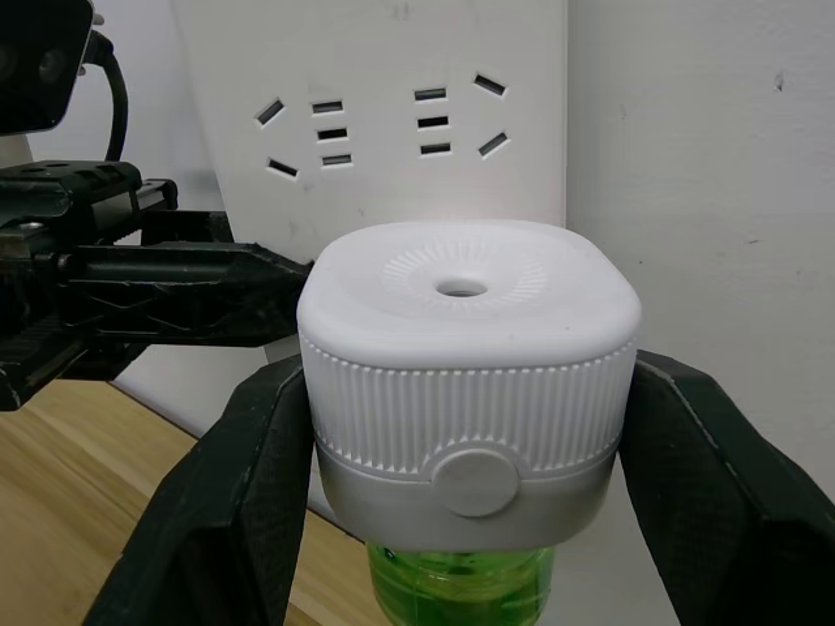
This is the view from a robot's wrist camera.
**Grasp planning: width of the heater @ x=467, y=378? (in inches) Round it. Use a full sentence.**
From the image, the width of the heater @ x=467, y=378 is estimated at 2 in.

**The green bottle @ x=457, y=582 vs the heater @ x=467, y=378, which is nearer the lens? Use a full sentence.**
Weighing the green bottle @ x=457, y=582 against the heater @ x=467, y=378 for camera distance, the nearer is the heater.

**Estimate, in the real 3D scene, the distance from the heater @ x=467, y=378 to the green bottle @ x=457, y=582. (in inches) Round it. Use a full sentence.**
Taking depth into account, the heater @ x=467, y=378 and the green bottle @ x=457, y=582 are 2 in apart.

